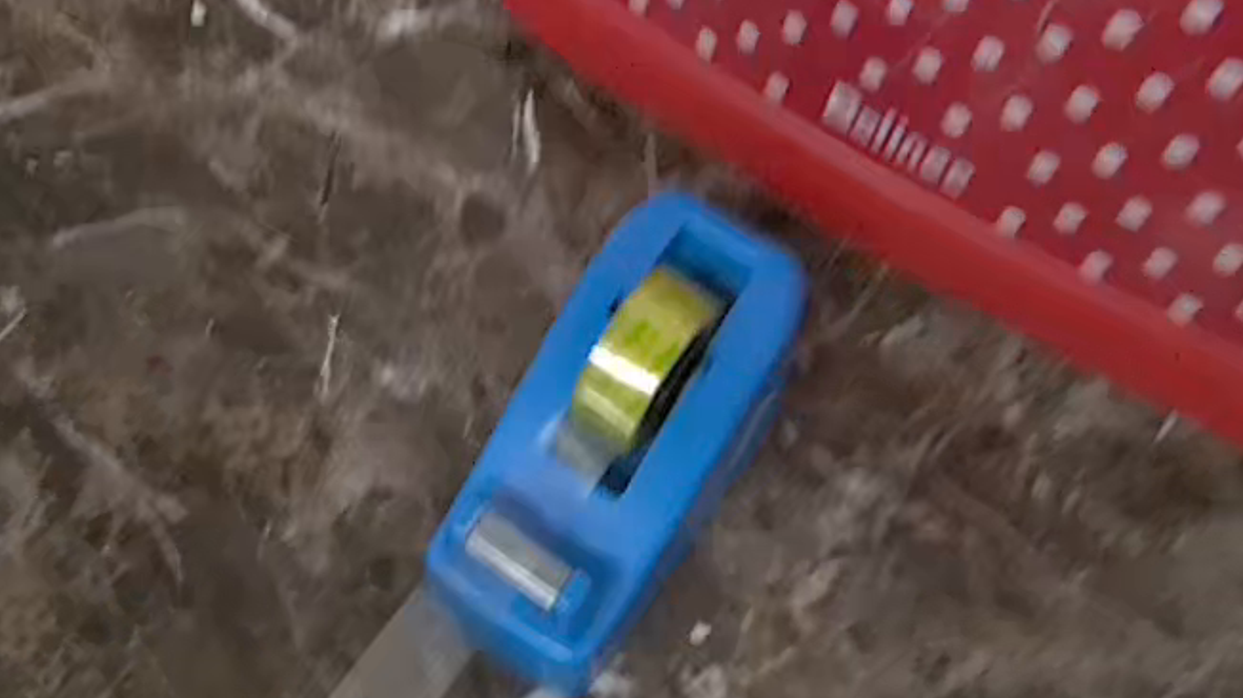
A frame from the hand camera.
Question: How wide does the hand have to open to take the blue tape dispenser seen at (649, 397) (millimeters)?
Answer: About 56mm across.

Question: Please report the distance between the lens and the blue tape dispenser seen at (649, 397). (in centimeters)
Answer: 30.7cm from the camera.

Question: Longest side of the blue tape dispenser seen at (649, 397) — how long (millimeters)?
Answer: Maybe 121mm.

